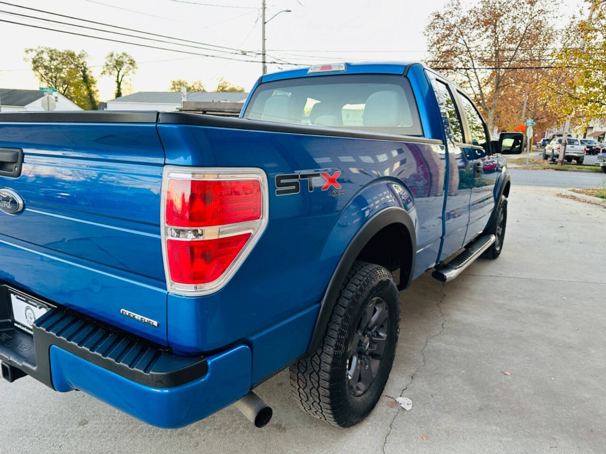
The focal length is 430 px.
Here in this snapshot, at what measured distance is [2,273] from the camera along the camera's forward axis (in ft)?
6.69

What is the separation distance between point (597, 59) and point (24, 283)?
1589 centimetres

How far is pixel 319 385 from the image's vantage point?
1.97m

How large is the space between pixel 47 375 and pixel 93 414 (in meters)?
0.87

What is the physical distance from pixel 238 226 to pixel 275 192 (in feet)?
0.63

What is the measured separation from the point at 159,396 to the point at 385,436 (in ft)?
4.55

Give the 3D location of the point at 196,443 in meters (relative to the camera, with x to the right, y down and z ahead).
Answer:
(-0.54, 1.10, 2.16)

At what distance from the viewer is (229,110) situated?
6.12 metres

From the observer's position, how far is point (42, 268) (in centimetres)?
182

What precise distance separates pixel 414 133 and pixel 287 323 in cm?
200

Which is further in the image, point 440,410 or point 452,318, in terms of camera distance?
point 452,318

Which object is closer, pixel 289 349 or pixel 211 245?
pixel 211 245

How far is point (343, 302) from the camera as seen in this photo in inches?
78.8

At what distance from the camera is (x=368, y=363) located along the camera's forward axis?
2.34m

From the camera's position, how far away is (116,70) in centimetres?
7319

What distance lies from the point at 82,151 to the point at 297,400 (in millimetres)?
1477

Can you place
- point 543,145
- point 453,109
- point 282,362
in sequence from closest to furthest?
point 282,362 < point 453,109 < point 543,145

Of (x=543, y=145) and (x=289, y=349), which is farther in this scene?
(x=543, y=145)

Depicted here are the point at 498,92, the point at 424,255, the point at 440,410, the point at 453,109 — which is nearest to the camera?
the point at 440,410

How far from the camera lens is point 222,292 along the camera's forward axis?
139cm

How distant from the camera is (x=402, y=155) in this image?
2.39 metres

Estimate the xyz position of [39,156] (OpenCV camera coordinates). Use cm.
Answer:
(-104, -28, 168)

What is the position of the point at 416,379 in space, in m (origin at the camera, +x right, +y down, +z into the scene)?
(0.74, 1.00, 2.79)
